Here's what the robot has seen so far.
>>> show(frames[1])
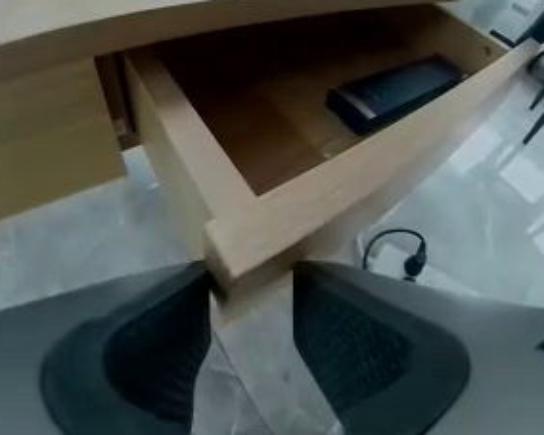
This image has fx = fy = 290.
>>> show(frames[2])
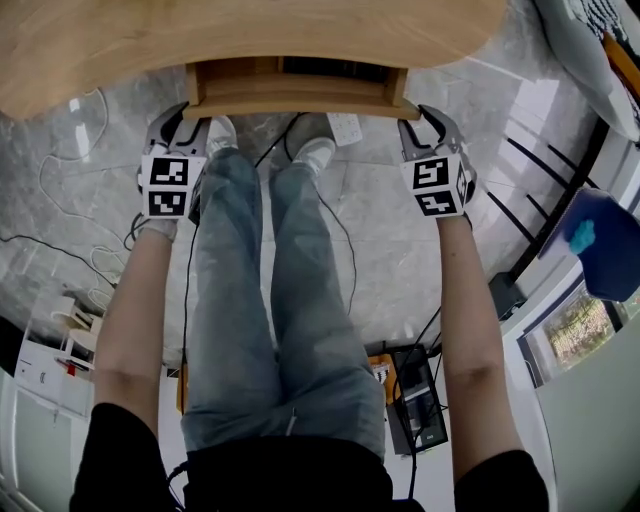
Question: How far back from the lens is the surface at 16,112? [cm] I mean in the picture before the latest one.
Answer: 11.1 cm

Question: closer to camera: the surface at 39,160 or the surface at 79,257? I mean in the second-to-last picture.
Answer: the surface at 39,160

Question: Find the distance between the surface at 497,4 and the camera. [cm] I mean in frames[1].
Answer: 77.8 cm

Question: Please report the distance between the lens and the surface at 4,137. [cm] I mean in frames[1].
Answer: 11.8 cm

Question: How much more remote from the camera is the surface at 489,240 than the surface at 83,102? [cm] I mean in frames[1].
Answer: 49.7 cm

